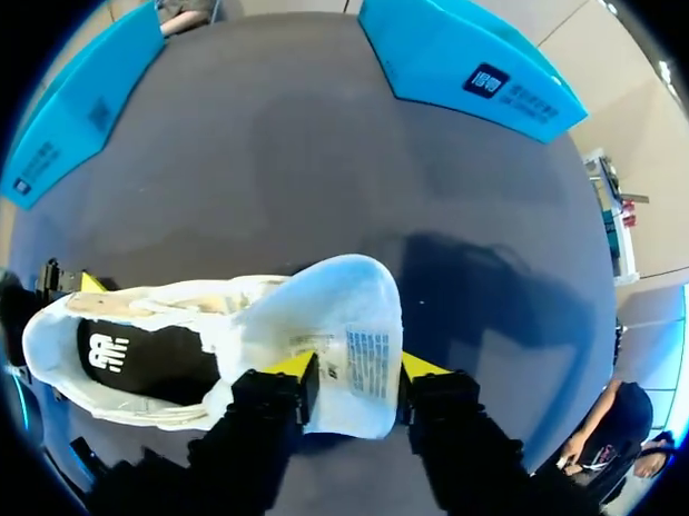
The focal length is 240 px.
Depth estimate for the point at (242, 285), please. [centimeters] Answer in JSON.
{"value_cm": 15.8}
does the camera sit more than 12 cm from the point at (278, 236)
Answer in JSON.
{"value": true}
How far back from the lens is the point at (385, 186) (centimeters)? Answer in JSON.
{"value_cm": 21.1}
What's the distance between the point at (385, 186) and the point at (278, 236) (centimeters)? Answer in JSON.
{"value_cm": 10.7}
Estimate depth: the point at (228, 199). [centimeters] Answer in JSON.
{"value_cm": 18.3}
